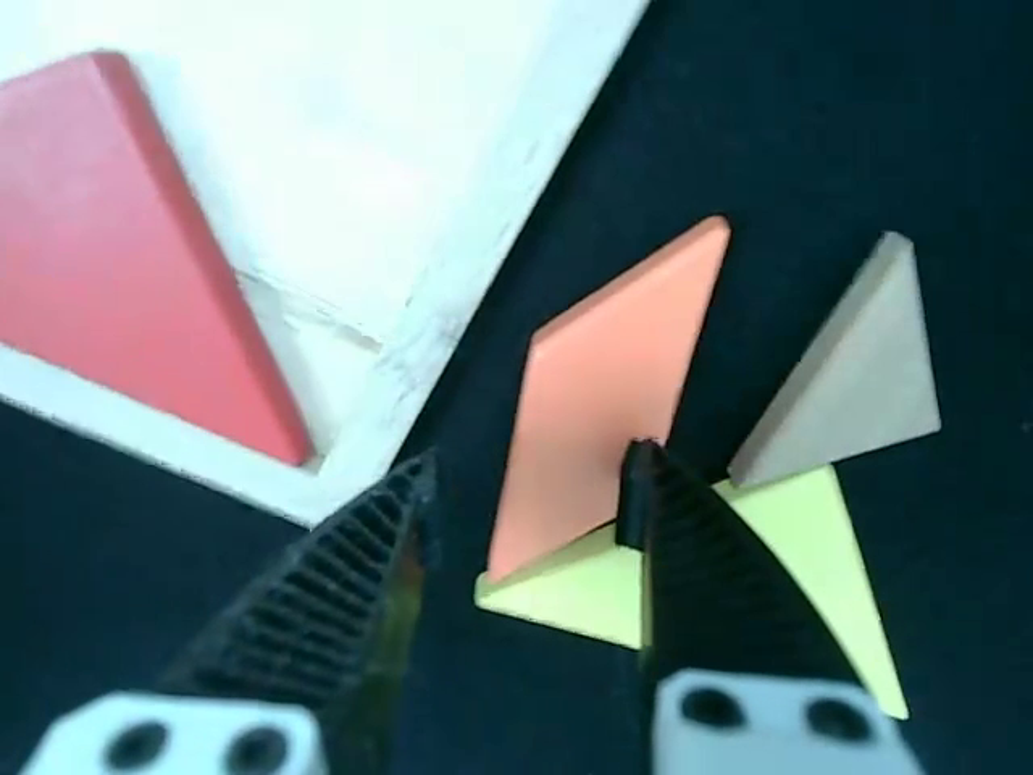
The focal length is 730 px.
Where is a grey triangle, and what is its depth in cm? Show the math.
Position in the image: (848, 370)
Edge pixels: (805, 352), (929, 434)
Span in pixels = √((929 − 805)² + (434 − 352)²) = 149 px
Real span ≈ 2.7 cm
Depth = focal length × real span ÷ span in pixels = 730 × 2.7 ÷ 149 = 13.2 cm
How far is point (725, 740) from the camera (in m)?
0.071
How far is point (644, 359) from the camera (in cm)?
12.7
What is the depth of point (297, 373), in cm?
13.2
